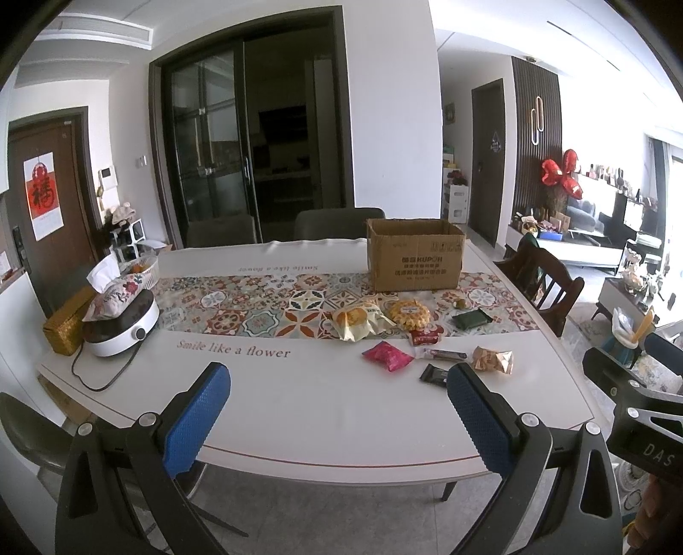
Operator: With the pink packet at (387, 355) as zero, what's the depth of the surface at (184, 104)? Don't use digits.
Robot: Ninety-six centimetres.
Operator: Estimate the camera's range to the patterned runner at (273, 308). Don't use digits.
Robot: Sixty-three centimetres.
Operator: Check whether the white cooker at (121, 326) lies at a greater depth than the surface at (275, 183). Write 1 for yes and 0 for no.
Robot: 0
Operator: Out of the box at (415, 255) and the surface at (289, 96), which one is the farther away?
Robot: The surface at (289, 96).
Operator: Report the depth value at the surface at (554, 321). Don't use digits.
Robot: Fifty-seven centimetres.
Operator: Which is the more faraway one, the surface at (542, 340) or the surface at (475, 159)?
Robot: The surface at (475, 159).
